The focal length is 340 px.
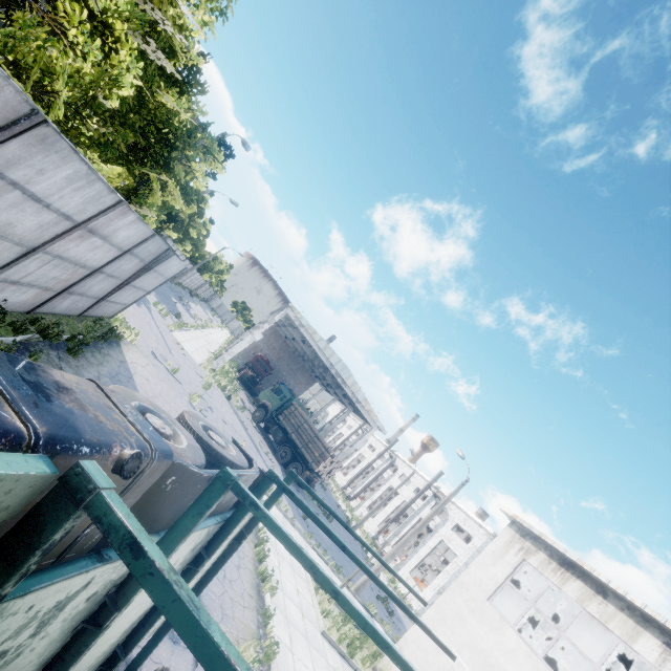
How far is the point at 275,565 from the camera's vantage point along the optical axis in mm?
11438

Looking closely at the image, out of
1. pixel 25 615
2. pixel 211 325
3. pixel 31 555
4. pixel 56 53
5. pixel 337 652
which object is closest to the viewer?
pixel 31 555

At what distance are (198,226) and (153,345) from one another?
2359cm

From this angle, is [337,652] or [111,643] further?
[337,652]

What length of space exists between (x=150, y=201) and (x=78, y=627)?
13.8 m

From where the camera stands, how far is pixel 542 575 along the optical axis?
1200cm

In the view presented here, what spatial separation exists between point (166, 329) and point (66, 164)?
18987mm

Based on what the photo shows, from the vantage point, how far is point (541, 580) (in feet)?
47.2

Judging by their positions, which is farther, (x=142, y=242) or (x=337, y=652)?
(x=337, y=652)

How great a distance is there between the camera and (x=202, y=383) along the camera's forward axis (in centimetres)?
2077

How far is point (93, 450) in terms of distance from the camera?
1675 millimetres

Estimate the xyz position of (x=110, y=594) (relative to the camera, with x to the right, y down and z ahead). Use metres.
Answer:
(-1.52, 1.75, 2.27)

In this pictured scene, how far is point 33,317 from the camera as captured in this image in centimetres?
841

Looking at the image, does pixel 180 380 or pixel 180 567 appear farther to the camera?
pixel 180 380

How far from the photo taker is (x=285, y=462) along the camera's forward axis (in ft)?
80.9

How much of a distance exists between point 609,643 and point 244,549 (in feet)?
59.0

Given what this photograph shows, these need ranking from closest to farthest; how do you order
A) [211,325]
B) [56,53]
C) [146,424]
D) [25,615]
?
[25,615] → [146,424] → [56,53] → [211,325]

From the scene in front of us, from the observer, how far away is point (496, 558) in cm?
1339

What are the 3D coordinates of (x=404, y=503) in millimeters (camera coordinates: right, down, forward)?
(9703, 23777, 47406)

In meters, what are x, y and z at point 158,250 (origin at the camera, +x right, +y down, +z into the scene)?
(-5.99, -2.90, 11.38)

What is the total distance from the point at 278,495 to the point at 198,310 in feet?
180

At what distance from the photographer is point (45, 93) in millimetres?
4844

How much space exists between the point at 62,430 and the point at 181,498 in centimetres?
184
